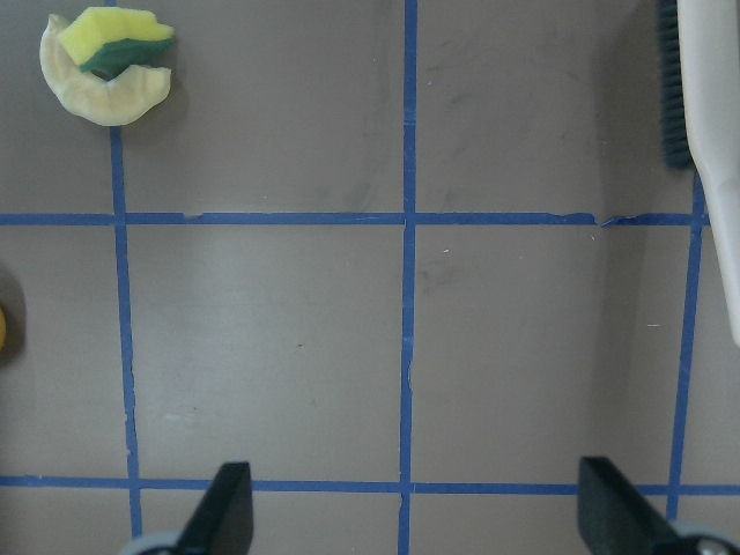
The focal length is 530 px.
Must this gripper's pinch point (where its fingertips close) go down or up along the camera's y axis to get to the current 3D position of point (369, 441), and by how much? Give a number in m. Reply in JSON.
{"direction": "down", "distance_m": 0.088}

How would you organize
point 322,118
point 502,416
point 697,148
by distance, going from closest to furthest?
point 697,148
point 322,118
point 502,416

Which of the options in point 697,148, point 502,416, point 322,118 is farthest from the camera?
point 502,416

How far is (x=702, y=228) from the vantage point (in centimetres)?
44.2

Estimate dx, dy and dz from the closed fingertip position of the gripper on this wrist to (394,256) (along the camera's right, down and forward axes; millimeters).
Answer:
(4, -75, 292)

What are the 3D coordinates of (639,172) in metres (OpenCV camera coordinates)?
(0.216, -0.083, 0.438)

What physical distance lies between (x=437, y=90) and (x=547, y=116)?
91 mm

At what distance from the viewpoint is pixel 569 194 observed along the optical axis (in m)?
0.44

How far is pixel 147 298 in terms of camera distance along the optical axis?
462 millimetres

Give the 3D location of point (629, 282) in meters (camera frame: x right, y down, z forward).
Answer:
(0.213, 0.007, 0.450)

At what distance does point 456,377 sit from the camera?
1.525ft

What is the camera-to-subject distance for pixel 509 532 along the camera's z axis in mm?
483

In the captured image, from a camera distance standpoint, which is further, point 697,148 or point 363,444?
point 363,444

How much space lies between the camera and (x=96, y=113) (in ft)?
1.38

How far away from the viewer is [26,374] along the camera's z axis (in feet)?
1.55

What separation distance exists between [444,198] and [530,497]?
27.8 centimetres

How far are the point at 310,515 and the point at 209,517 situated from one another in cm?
40.7

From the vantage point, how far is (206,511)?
0.386ft

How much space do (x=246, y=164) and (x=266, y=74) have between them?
74mm

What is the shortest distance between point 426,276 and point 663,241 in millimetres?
199

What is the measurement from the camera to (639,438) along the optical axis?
1.536ft

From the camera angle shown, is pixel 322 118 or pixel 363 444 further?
pixel 363 444

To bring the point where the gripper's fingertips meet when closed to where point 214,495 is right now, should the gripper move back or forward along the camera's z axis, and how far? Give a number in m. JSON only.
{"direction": "back", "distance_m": 0.035}

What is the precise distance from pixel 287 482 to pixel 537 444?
0.23 m

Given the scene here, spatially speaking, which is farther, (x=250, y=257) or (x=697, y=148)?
(x=250, y=257)

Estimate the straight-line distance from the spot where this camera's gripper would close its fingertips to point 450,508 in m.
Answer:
0.36

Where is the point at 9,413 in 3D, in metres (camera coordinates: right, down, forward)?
(-0.331, 0.126, 0.479)
